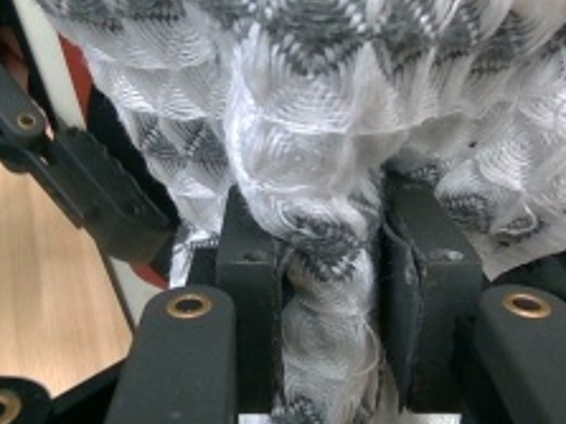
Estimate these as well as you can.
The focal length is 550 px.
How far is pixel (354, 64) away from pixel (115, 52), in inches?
1.4 in.
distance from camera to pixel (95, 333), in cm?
35.2 cm.
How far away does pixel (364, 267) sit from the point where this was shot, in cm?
8.3 cm.
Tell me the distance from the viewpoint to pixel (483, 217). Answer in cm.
9.1 cm.
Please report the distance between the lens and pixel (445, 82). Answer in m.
0.073 m.
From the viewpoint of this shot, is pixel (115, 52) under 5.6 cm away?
No.
